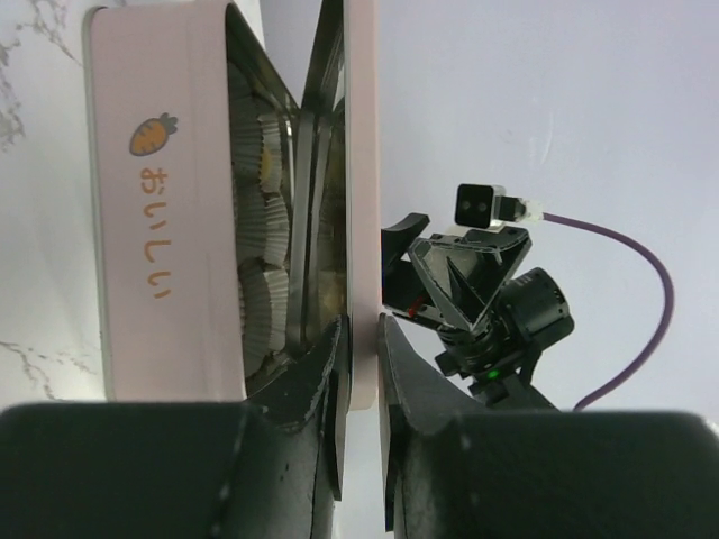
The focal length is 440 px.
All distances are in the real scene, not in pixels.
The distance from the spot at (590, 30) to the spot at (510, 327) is 14 in.
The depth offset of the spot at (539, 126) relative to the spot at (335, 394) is 17 in.
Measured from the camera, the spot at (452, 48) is 20 in away.
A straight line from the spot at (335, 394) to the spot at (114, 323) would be 5 in long.
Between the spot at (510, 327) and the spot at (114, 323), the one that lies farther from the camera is the spot at (510, 327).
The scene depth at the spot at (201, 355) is 7 in.
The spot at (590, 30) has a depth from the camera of 19 in.
